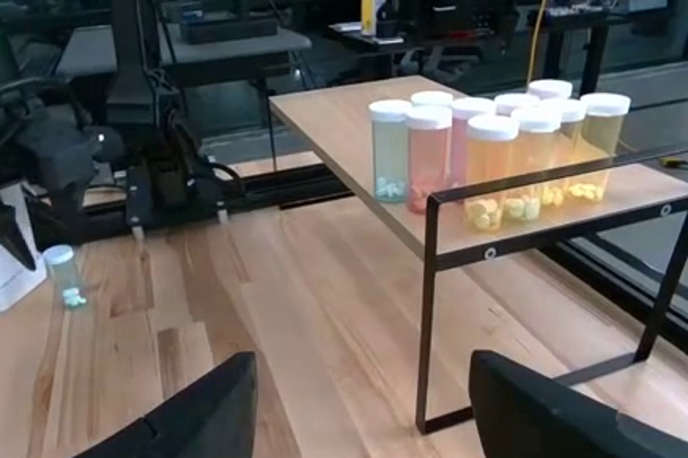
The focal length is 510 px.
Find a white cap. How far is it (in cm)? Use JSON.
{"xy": [490, 128], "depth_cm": 26.7}
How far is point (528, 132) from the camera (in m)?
0.273
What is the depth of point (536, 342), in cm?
43.0
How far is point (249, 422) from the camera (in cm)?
9.4
